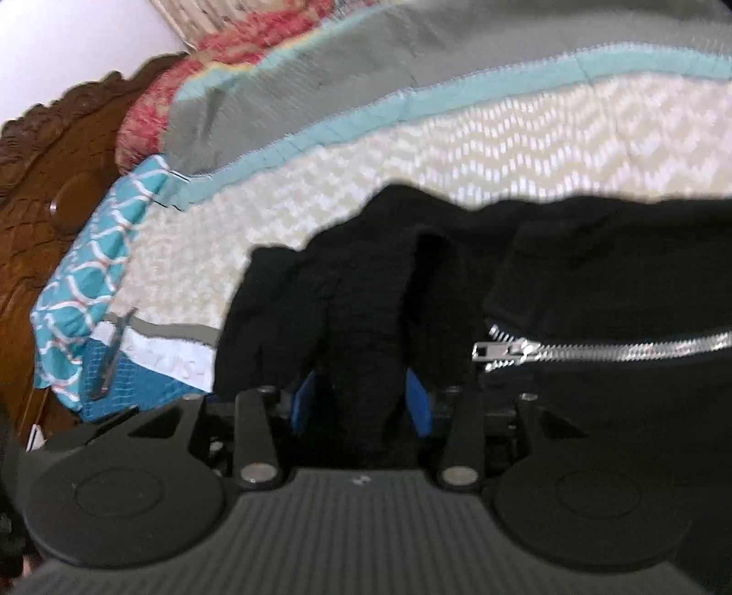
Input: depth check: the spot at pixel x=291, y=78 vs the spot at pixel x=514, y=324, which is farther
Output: spot at pixel x=291, y=78
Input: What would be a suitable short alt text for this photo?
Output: A gripper reaches toward crumpled black clothing on a bed.
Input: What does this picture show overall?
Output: A black garment with a metal zip lies on a patterned bedspread in front of a dark gripper, with a carved wooden headboard in the background.
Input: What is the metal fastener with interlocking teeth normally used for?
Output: It is used to join or open two edges of fabric.
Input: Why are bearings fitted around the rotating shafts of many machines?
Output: They reduce friction and support the shaft so it can turn smoothly.
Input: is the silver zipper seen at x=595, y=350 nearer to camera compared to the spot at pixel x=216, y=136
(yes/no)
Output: Yes.
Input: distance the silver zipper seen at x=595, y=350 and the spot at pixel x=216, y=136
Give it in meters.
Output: 0.804
